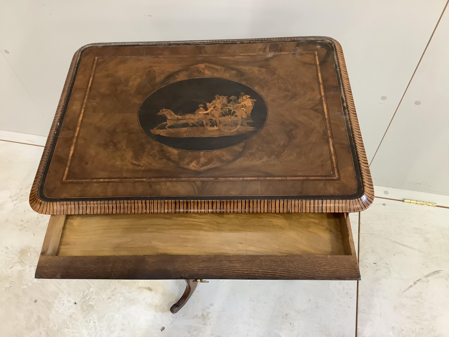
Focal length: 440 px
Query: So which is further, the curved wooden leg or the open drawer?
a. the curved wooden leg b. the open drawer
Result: a.
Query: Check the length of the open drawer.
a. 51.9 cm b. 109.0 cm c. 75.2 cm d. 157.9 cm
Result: a.
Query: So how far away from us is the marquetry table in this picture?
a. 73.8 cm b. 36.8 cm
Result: a.
